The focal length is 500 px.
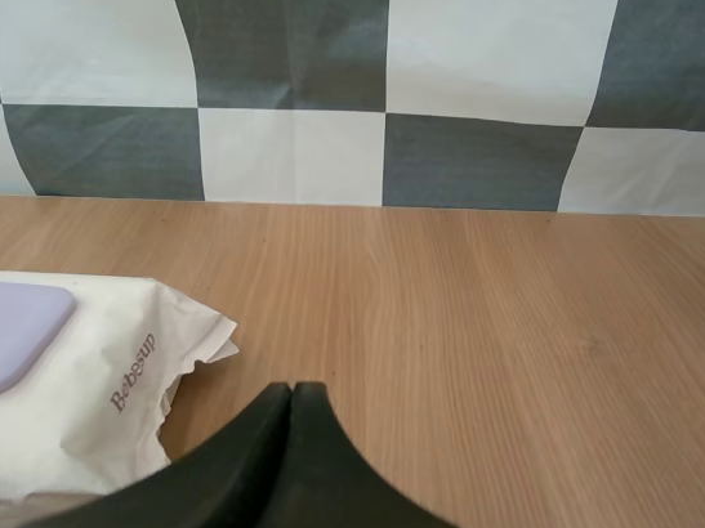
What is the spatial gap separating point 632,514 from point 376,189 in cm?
29.9

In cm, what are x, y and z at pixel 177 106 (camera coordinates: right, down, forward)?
(-14.3, -12.9, 40.7)

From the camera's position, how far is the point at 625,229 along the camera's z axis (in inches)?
16.53

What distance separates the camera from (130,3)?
361 millimetres

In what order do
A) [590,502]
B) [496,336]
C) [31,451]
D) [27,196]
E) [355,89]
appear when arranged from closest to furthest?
1. [31,451]
2. [590,502]
3. [496,336]
4. [355,89]
5. [27,196]

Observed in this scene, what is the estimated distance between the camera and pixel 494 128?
399mm

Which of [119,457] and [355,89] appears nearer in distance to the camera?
[119,457]

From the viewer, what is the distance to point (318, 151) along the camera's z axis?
42.3 cm

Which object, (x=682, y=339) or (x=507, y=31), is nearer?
(x=682, y=339)

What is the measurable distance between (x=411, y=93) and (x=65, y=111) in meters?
0.28

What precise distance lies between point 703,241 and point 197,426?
411mm

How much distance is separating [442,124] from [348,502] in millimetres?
377

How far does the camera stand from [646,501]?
220mm

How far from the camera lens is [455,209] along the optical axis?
441 mm

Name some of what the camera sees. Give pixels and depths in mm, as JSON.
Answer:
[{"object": "pack", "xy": [59, 384], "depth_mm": 178}]

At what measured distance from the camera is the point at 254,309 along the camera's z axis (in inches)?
12.70

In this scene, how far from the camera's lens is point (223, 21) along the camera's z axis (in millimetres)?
365

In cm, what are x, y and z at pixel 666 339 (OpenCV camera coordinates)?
(19.6, 4.7, 30.9)
